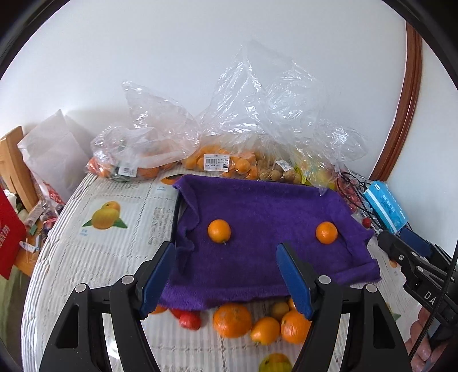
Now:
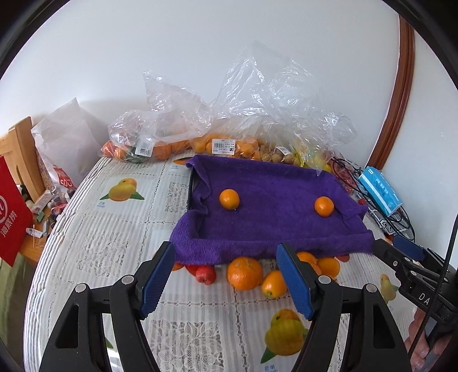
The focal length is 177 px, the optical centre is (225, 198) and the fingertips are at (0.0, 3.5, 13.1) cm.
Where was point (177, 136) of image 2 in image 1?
[161, 156]
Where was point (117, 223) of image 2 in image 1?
[99, 255]
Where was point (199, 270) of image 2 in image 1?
[183, 317]
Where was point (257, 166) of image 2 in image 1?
[253, 186]
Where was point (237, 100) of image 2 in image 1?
[229, 112]
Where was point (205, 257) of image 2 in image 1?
[189, 304]
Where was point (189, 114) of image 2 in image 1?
[174, 130]
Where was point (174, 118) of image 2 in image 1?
[157, 136]
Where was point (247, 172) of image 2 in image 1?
[242, 193]
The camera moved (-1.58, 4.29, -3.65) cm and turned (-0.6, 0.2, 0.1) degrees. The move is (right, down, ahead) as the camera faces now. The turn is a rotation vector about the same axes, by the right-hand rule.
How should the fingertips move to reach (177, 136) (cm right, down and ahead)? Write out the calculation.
Match in image 1: (161, 156)
Lens distortion: too large to triangulate
Estimated depth ≈ 29.9 cm
Right of the camera ≈ -8.8 cm
Down from the camera ≈ -11.4 cm
From the fingertips = (right, down, depth) - fingertips = (-8.8, -11.4, 29.9) - (0.0, 3.5, 13.1) = (-8.8, -14.9, 16.8) cm
Between the fingers? no
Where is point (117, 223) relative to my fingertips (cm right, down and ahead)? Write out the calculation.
Match in image 1: (99, 255)
Lens distortion: too large to triangulate
Estimated depth ≈ 23.5 cm
Right of the camera ≈ -16.9 cm
Down from the camera ≈ 3.8 cm
From the fingertips = (right, down, depth) - fingertips = (-16.9, 3.8, 23.5) - (0.0, 3.5, 13.1) = (-16.9, 0.3, 10.4) cm
Between the fingers? no
